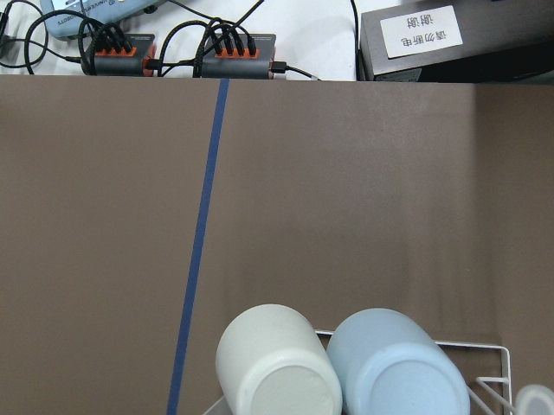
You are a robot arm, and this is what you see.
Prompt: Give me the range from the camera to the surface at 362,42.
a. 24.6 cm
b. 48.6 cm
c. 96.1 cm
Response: b.

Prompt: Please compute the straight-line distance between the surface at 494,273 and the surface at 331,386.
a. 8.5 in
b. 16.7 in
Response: a.

